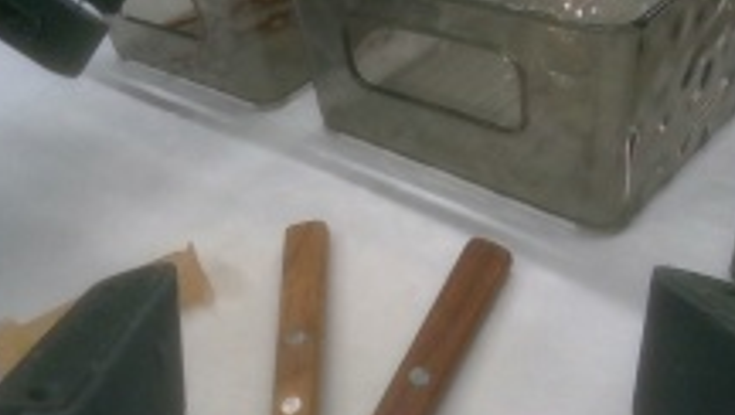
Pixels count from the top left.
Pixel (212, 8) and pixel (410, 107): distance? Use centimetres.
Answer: 11.8 cm.
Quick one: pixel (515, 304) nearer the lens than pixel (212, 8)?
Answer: Yes.
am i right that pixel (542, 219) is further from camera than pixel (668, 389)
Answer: Yes.
